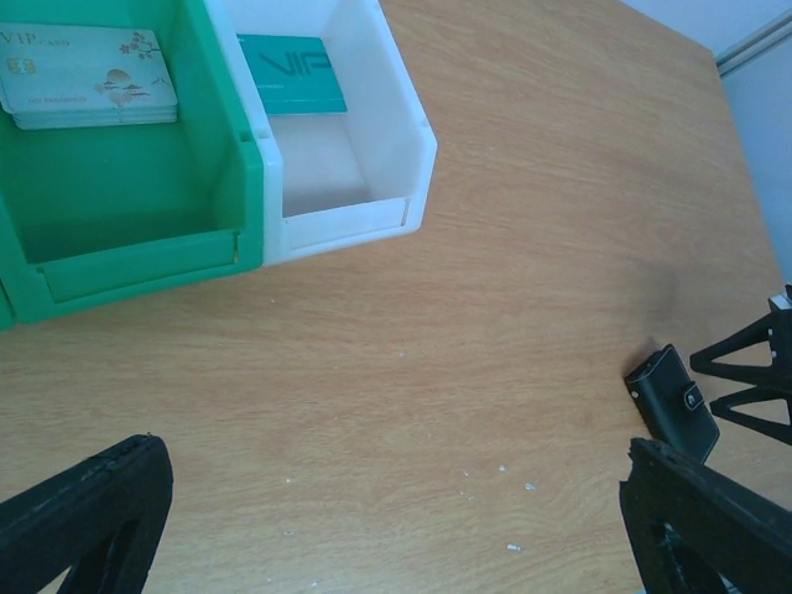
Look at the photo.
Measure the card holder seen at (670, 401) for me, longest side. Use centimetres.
11.2 centimetres.
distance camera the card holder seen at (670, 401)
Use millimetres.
452 millimetres.
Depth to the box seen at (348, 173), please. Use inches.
14.4 inches.
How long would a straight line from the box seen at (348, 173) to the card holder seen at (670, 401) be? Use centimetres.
36.2 centimetres.
